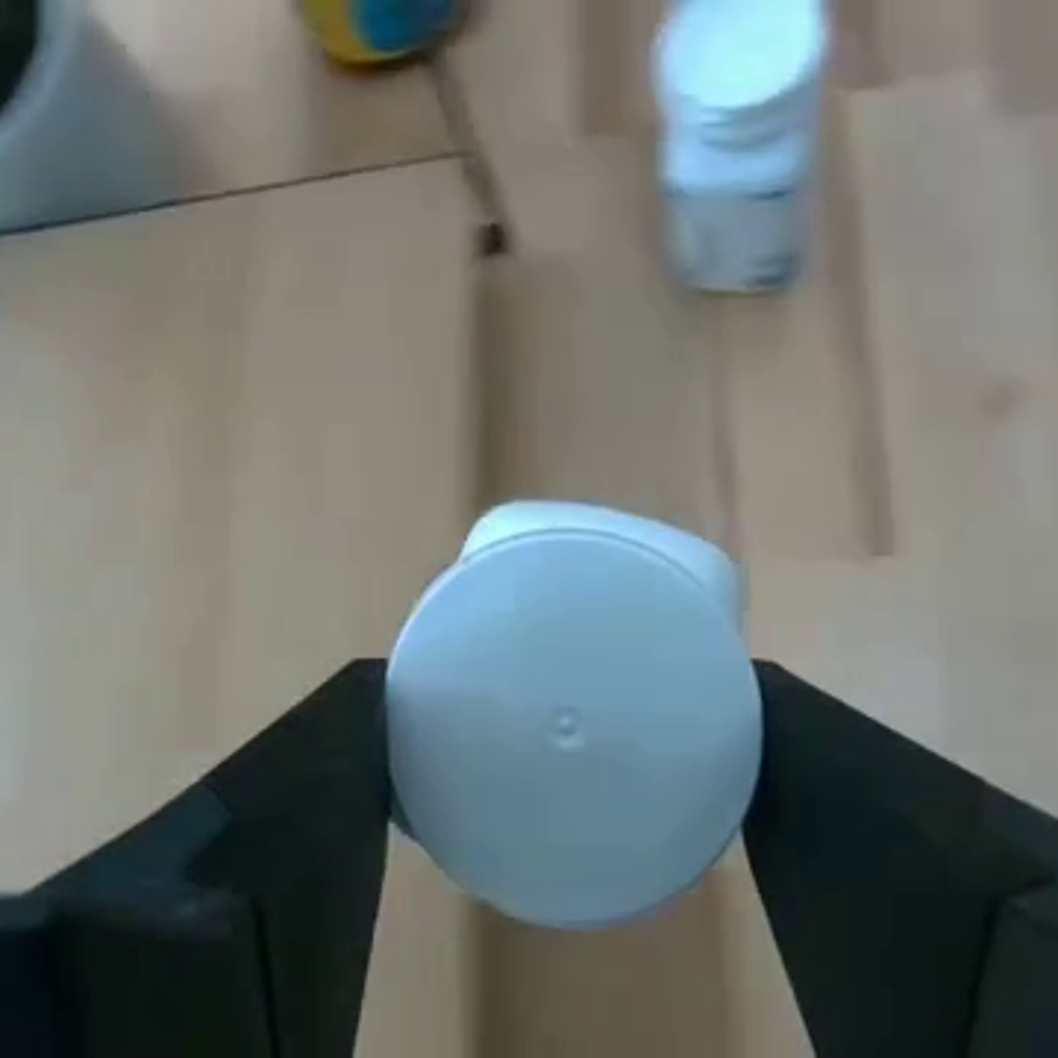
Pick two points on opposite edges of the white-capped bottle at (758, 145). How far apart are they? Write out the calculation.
True size ~ 3.8 cm
Endpoints: (662, 145), (812, 145)
Size in the image = 812 - 662 = 150 px
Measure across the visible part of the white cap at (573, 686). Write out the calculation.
True size ~ 4.5 cm
Endpoints: (573, 506), (573, 927)
Size in the image = 927 - 506 = 421 px
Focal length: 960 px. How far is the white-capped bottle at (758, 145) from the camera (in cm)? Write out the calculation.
Depth = focal length * true size / size in the image = 960 * 3.8 / 150 = 24.3 cm
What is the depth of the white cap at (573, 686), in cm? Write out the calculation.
Depth = focal length * true size / size in the image = 960 * 4.5 / 421 = 10.3 cm
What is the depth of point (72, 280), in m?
0.314
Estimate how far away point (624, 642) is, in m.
0.094
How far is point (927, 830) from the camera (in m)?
0.067
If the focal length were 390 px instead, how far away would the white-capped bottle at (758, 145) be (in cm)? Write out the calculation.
Depth = focal length * true size / size in the image = 390 * 3.8 / 150 = 9.9 cm
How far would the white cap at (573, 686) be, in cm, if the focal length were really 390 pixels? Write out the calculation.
Depth = focal length * true size / size in the image = 390 * 4.5 / 421 = 4.2 cm
